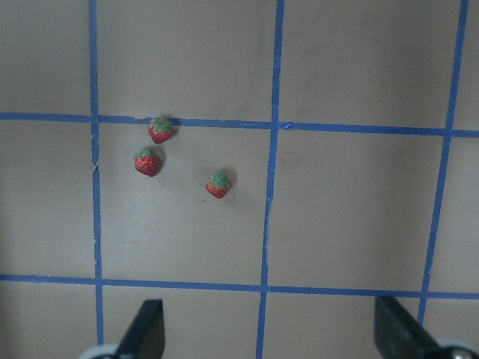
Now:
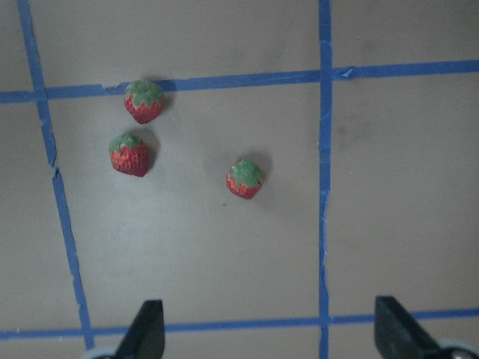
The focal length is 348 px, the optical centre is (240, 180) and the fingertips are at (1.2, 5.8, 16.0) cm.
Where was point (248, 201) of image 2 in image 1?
[219, 200]
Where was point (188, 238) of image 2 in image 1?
[177, 221]
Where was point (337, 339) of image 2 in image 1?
[272, 303]
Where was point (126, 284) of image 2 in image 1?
[131, 249]
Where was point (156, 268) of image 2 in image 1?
[153, 240]
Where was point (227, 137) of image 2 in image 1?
[209, 157]
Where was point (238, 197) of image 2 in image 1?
[212, 196]
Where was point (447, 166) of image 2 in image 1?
[348, 190]
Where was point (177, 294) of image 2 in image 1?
[165, 260]
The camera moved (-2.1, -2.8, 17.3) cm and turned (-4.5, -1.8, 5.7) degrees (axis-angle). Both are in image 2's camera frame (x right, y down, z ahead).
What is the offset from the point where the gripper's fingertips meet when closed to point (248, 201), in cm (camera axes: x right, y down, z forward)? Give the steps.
In image 1: (219, 200)
Lens distortion: small
Corrected for the turn = (219, 200) rotated by (4.5, 1.8, -5.7) degrees = (231, 174)
Disparity in y = 174 - 201 = -27 px
Pixels from centre = 174 - 180 = -6 px
Depth = (focal length * move down - pixels from centre * move ahead) / disparity = (348 * (-2.8) - (-6) * 17.3) / (-27) = (-974.4 - (-103.8)) / (-27) = -870.6 / (-27) = 32.2 cm
Right of the camera = (x - centre x) * depth / focal length = (248 - 240) * 32.2 / 348 = 0.7 cm
Down from the camera = (y - centre y) * depth / focal length = (201 - 180) * 32.2 / 348 = 1.9 cm
From the fingertips = (right, down, depth) - fingertips = (0.7, 1.9, 32.2) - (1.2, 5.8, 16.0) = (-0.5, -3.9, 16.2) cm
Would the fingertips close on that exact spot? no
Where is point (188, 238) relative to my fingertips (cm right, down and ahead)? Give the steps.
In image 1: (177, 221)
Lens distortion: small
Corrected for the turn = (177, 221) rotated by (4.5, 1.8, -5.7) degrees = (192, 199)
Disparity in y = 199 - 238 = -39 px
Pixels from centre = 199 - 180 = 19 px
Depth = (focal length * move down - pixels from centre * move ahead) / disparity = (348 * (-2.8) - 19 * 17.3) / (-39) = (-974.4 - 328.7) / (-39) = -1303.1 / (-39) = 33.4 cm
Right of the camera = (x - centre x) * depth / focal length = (188 - 240) * 33.4 / 348 = -5.0 cm
Down from the camera = (y - centre y) * depth / focal length = (238 - 180) * 33.4 / 348 = 5.6 cm
From the fingertips = (right, down, depth) - fingertips = (-5.0, 5.6, 33.4) - (1.2, 5.8, 16.0) = (-6.2, -0.2, 17.4) cm
Would the fingertips close on that exact spot? no
